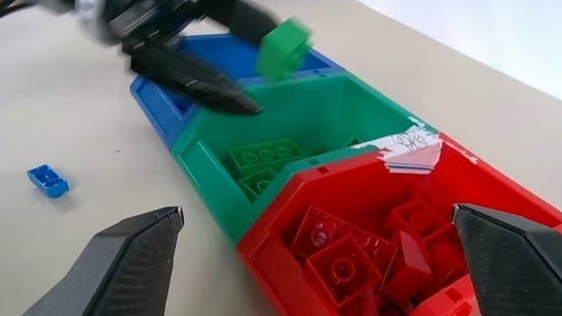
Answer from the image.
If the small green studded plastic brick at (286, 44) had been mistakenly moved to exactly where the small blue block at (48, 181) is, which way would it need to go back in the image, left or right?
Right.

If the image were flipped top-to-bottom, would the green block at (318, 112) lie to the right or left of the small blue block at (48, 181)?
Right.

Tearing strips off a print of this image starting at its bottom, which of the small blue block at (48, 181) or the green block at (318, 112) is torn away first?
The small blue block.

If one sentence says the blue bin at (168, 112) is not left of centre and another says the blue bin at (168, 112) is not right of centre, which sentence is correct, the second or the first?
The second.

